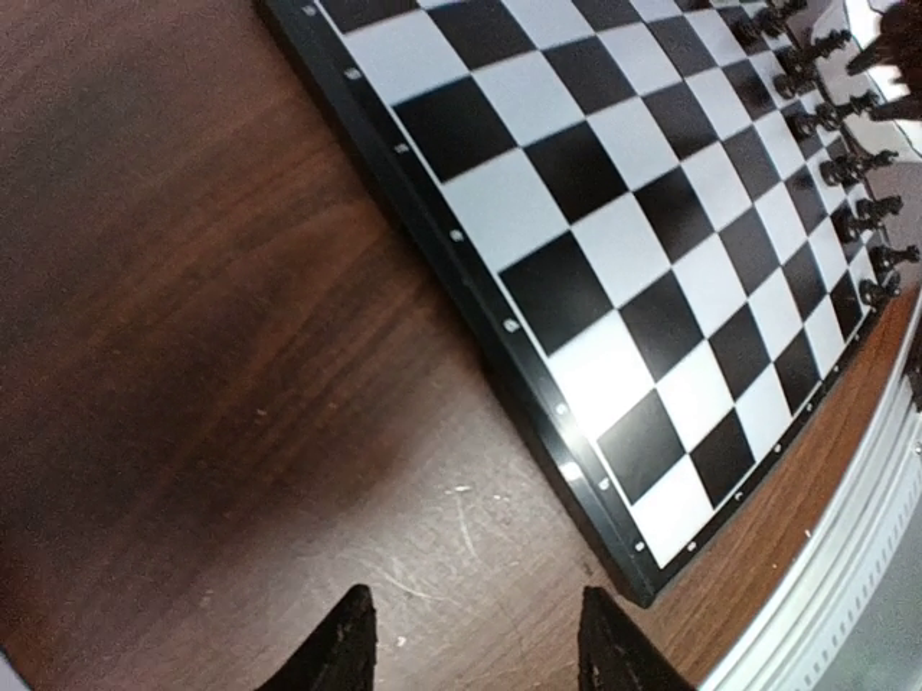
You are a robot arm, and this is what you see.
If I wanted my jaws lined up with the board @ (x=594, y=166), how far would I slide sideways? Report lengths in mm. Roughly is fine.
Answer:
Right: 40 millimeters.
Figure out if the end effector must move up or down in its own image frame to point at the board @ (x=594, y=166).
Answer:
Up.
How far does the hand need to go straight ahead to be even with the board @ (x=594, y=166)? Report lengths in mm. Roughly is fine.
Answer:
Roughly 108 millimeters.
